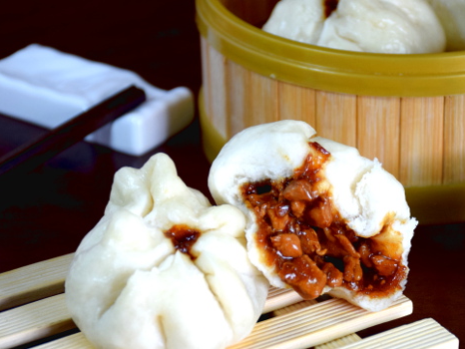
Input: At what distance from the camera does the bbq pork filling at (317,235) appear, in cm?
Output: 49.2
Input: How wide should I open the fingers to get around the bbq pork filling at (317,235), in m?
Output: 0.029
